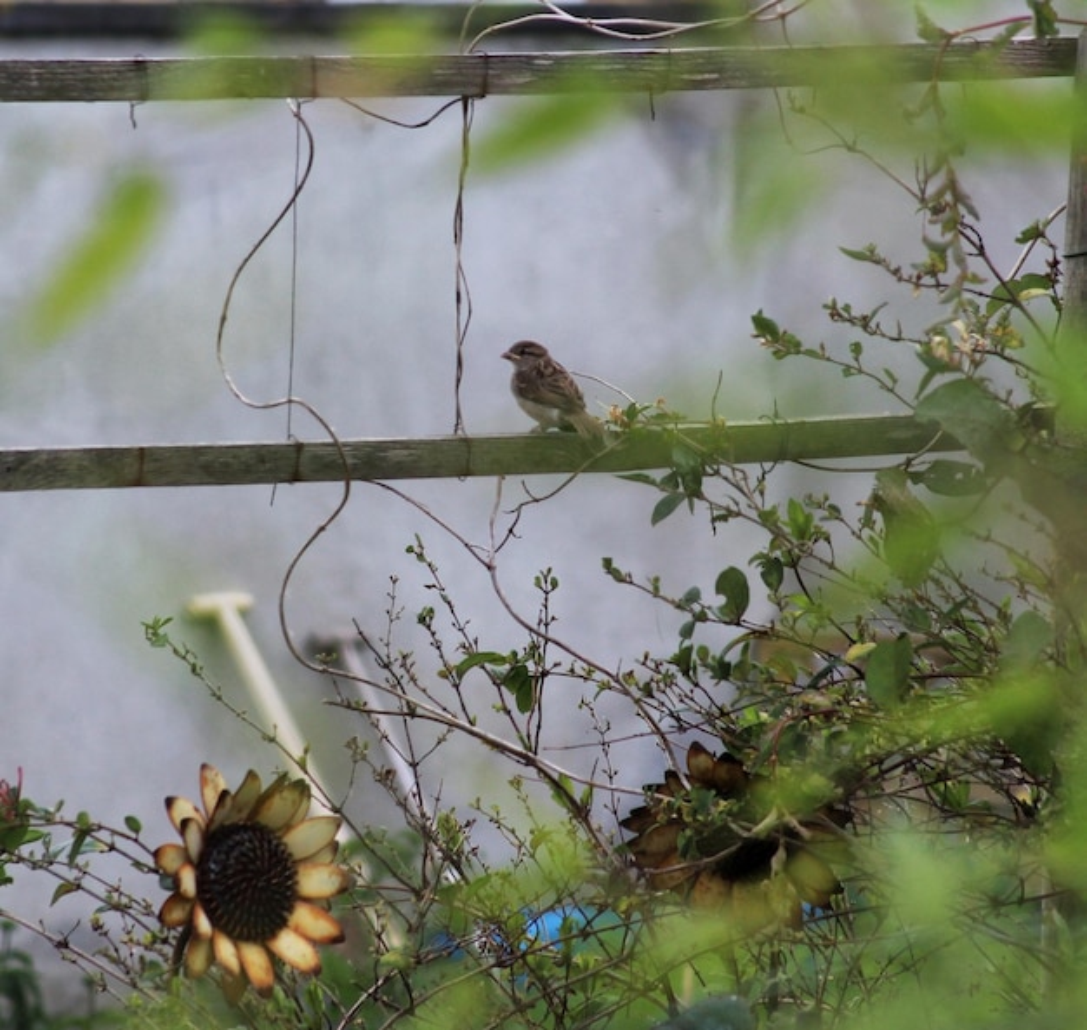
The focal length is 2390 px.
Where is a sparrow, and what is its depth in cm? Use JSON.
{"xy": [549, 391], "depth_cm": 231.9}
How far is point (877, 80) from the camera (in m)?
1.127
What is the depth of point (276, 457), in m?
1.864
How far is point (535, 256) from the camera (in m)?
2.956
